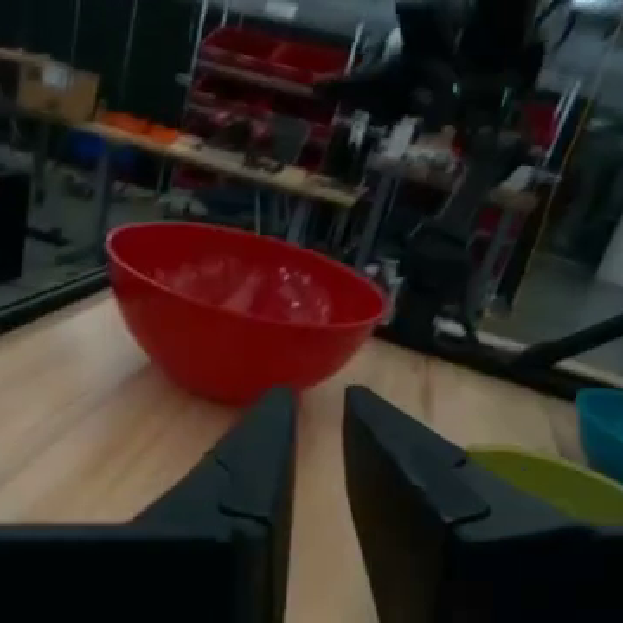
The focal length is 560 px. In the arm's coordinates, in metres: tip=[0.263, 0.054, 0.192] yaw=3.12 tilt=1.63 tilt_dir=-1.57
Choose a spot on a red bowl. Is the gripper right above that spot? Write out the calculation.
Red bowl: at (243, 331)
Going straight down, the gripper lands: below the picture
Error right in the picture ≈ -0.016 m
Error up in the picture ≈ 0.287 m
Picture right, in the arm's axes = (cos(yaw), sin(yaw)) = (cos(3.12), sin(3.12)) = (-1.000, 0.022)
Picture up, in the arm's axes = (-sin(yaw), cos(yaw)) = (-0.022, -1.000)
Move = error right * picture right + error up * picture up = -0.016 * (-1.000, 0.022) + 0.287 * (-0.022, -1.000) = (0.010, -0.287) m
Target = tip + move = (0.263, 0.054) + (0.010, -0.287) = (0.273, -0.233) m
Length of the move = sqrt(0.010^2 + (-0.287)^2) = 0.287 m
Lined up (within 0.02 m)? 0.287 >= 0.02, so no
